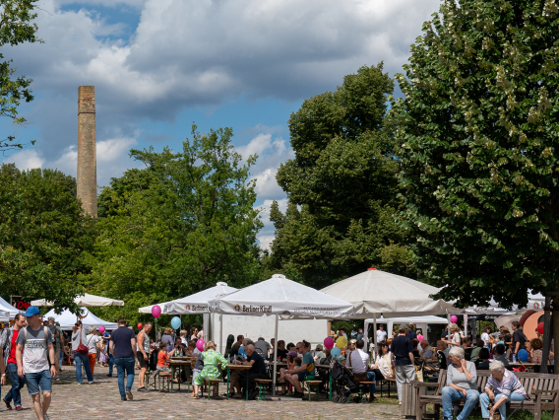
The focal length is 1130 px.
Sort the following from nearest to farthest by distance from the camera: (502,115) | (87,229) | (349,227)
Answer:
(502,115), (349,227), (87,229)

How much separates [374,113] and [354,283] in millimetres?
30301

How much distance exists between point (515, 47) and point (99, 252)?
42537 millimetres

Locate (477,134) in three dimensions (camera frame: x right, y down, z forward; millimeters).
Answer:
(3095, -1212, 18384)

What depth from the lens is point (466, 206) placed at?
1849 cm

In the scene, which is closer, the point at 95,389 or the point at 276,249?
the point at 95,389

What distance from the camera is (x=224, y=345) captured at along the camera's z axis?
1445 inches

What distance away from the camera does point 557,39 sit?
18.5 m

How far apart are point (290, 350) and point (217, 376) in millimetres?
4103

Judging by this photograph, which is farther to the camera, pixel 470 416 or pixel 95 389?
pixel 95 389

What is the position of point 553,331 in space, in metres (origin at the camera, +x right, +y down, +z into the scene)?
(4.58, 2.02, 20.20)

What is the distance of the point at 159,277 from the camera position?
5043 centimetres

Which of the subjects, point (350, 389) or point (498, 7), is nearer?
point (498, 7)

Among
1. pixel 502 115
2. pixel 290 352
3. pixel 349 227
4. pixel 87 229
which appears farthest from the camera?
pixel 87 229

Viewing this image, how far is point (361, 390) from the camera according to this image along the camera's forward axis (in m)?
24.9

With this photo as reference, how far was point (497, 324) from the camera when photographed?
46184 millimetres

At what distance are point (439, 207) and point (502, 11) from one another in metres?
3.47

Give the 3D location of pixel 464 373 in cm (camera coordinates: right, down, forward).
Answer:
(290, 258, 1895)

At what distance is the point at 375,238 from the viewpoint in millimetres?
52098

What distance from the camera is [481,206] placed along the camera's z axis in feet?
61.7

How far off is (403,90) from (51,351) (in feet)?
25.1

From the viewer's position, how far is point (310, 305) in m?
23.8

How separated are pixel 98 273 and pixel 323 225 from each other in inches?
447
